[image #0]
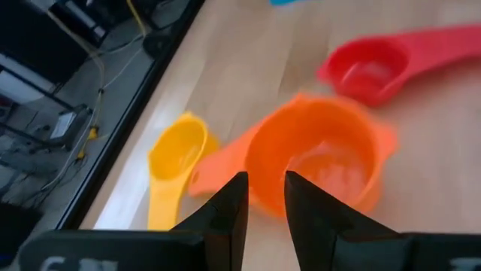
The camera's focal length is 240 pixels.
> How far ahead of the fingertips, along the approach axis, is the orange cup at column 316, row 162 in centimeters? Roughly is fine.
7
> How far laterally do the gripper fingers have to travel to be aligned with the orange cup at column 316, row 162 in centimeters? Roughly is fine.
right 5
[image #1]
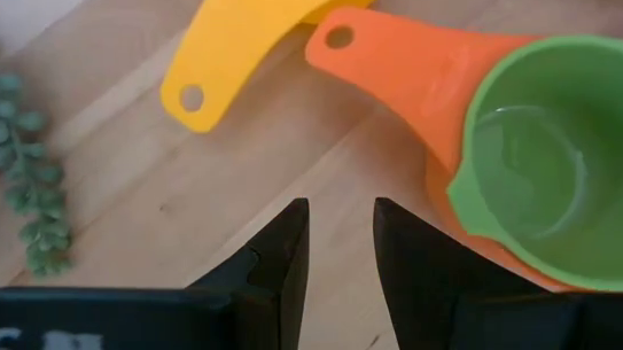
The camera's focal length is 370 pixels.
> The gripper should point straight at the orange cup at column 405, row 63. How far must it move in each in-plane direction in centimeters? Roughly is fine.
right 2, up 4
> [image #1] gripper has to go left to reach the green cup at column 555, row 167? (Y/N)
N
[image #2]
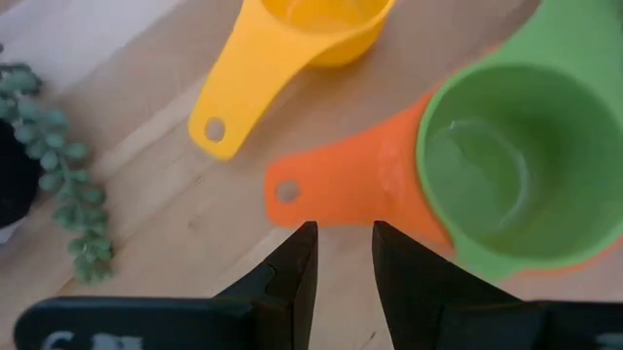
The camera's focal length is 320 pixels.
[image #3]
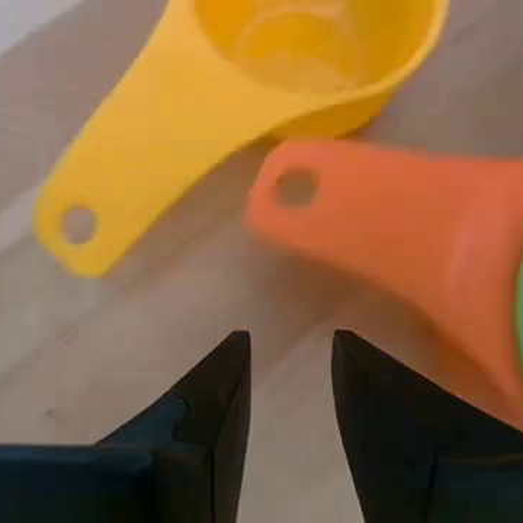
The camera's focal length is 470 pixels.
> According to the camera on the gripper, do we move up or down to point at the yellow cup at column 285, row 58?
up
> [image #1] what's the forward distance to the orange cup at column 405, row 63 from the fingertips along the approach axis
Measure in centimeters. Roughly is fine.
3
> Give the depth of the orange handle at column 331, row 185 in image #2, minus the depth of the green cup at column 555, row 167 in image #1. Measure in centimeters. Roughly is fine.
-3
